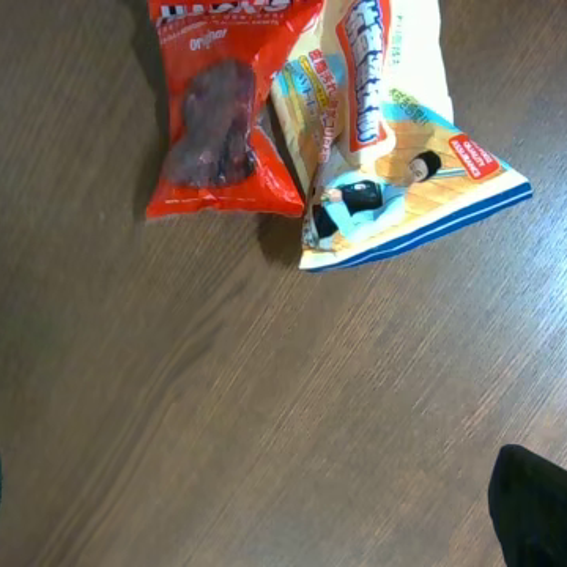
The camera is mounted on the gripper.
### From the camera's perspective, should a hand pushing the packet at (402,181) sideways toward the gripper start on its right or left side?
right

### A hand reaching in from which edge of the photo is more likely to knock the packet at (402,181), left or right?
right

